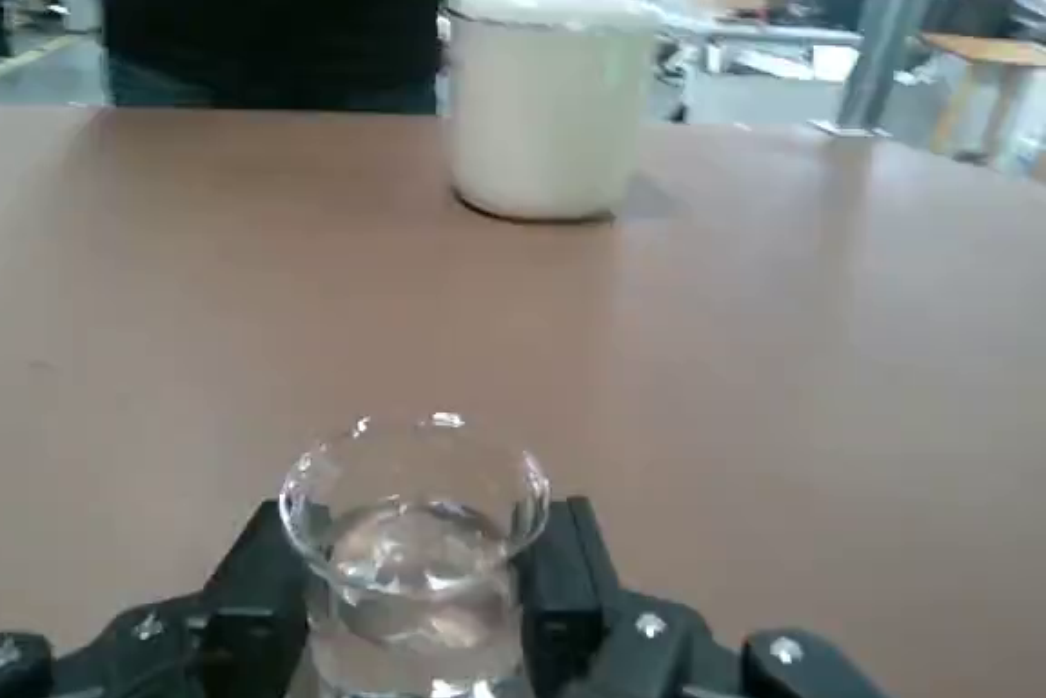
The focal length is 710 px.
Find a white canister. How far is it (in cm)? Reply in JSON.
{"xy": [551, 80], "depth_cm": 41.9}
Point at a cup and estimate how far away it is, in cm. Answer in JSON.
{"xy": [402, 633], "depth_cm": 11.9}
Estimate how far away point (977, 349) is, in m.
0.35
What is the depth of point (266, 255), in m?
0.39
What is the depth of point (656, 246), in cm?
44.9
